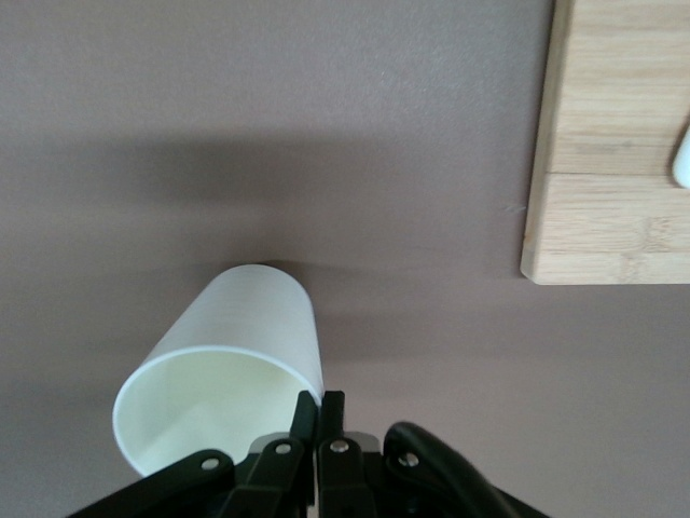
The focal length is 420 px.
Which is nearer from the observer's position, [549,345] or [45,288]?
[45,288]

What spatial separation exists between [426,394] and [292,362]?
12.1 cm

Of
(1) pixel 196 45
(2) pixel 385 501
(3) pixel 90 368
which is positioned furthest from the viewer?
(3) pixel 90 368

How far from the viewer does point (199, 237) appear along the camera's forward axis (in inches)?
8.03

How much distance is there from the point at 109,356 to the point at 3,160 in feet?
0.35

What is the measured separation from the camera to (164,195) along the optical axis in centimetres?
19.7

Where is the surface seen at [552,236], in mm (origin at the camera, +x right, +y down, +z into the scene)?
(97, -11, 197)

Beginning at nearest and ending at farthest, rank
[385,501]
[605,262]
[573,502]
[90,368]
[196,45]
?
[385,501], [196,45], [605,262], [90,368], [573,502]

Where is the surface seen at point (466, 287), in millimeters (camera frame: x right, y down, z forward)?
(62, 14, 218)

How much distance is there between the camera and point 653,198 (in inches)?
7.56

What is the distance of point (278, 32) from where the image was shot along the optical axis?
178 millimetres

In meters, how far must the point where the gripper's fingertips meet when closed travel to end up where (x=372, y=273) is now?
0.08

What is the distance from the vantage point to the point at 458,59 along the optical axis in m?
0.18

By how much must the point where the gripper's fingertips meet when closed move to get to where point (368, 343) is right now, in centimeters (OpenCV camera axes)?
(2.2, -1.5, 6.2)

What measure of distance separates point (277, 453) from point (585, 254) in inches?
6.65

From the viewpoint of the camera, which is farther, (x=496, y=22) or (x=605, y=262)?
(x=605, y=262)

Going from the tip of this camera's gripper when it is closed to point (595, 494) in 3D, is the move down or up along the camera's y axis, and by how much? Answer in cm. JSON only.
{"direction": "down", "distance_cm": 9.2}

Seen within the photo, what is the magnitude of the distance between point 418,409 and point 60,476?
0.702ft

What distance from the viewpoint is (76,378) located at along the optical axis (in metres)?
0.22

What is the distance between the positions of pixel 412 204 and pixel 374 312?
6.0 cm

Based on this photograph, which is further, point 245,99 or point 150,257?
point 150,257

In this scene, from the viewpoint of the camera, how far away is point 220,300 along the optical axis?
0.17 metres

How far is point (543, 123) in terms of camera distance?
18.7cm

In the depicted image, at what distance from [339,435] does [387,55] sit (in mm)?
155

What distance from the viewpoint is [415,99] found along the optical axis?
18.9cm

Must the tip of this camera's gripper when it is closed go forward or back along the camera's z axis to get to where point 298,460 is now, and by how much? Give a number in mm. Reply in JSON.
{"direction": "back", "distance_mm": 52}

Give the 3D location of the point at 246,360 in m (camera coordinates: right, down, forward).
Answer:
(-0.050, 0.050, 0.208)
